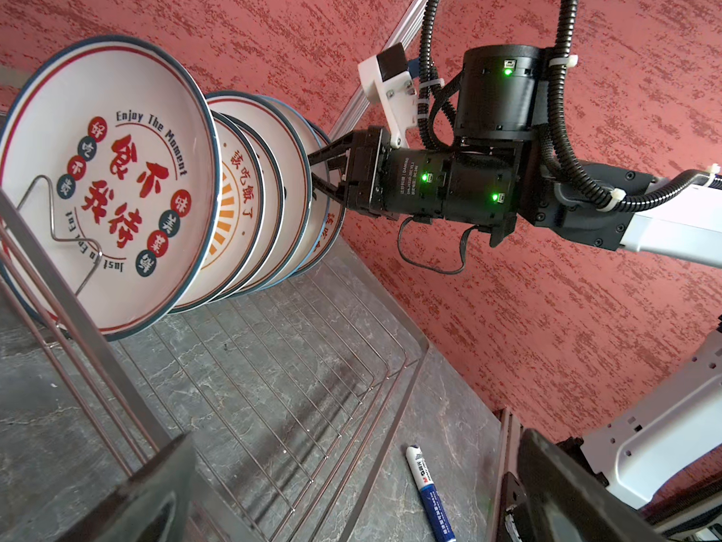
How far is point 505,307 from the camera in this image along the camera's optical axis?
28.60 inches

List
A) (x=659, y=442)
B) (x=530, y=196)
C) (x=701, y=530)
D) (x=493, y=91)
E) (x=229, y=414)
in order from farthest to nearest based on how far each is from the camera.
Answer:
1. (x=701, y=530)
2. (x=659, y=442)
3. (x=229, y=414)
4. (x=530, y=196)
5. (x=493, y=91)

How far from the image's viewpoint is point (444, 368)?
0.672 m

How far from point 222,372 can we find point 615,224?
363 mm

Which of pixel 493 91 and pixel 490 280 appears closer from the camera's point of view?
pixel 493 91

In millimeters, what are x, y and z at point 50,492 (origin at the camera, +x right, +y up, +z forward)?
(-186, -124, 194)

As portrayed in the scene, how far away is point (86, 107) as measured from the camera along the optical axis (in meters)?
0.244

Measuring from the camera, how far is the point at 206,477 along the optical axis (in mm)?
254

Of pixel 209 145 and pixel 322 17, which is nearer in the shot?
pixel 209 145

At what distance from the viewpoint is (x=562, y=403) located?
692 mm

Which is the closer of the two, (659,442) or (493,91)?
(493,91)

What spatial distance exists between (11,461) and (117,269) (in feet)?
0.393

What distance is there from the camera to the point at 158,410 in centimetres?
26.3

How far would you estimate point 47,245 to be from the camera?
244 mm

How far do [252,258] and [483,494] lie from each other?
446 mm

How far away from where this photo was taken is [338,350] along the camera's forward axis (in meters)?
0.479

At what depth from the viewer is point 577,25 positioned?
0.632 m

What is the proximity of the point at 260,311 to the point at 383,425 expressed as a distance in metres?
0.214

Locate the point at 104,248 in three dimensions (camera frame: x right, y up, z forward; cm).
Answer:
(-19.3, 1.6, 24.2)

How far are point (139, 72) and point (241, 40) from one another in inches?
14.96

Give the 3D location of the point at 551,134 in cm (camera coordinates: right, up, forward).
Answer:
(14.1, 9.4, 24.0)

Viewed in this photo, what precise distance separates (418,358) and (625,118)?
575mm

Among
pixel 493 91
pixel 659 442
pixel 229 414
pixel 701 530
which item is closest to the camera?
pixel 493 91
